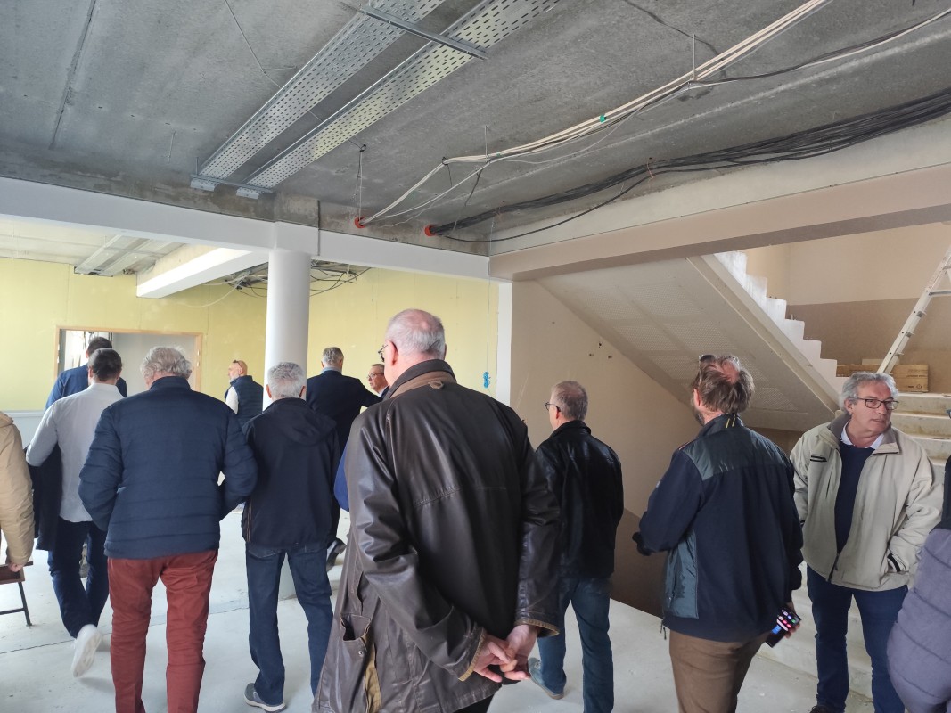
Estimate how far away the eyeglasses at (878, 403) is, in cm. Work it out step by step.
Opposite edges: (854, 400), (897, 401)
Physical size ≈ 18.9 cm
Size in the image = √((897 − 854)² + (401 − 400)²) = 43 px
Focal length ≈ 630 px
Distance from the camera = focal length × physical size / size in the image = 630 × 18.9 / 43 = 276.9 cm
